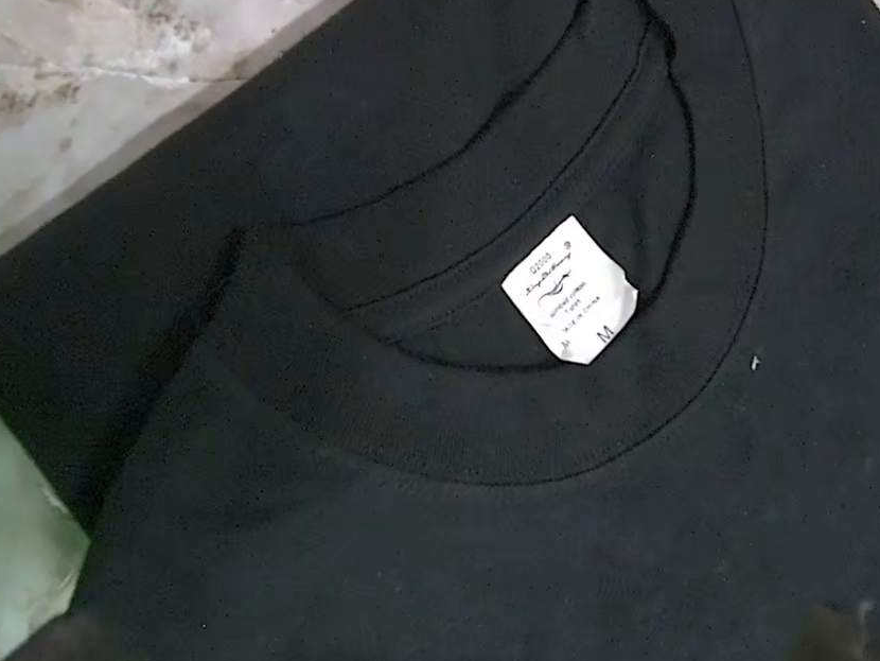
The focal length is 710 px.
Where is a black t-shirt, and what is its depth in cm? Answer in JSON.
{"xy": [457, 569], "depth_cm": 17.5}
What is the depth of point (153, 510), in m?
0.156
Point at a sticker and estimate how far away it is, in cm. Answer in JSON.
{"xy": [570, 290], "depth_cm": 19.5}
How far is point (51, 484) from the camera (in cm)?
16.2
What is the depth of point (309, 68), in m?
0.185
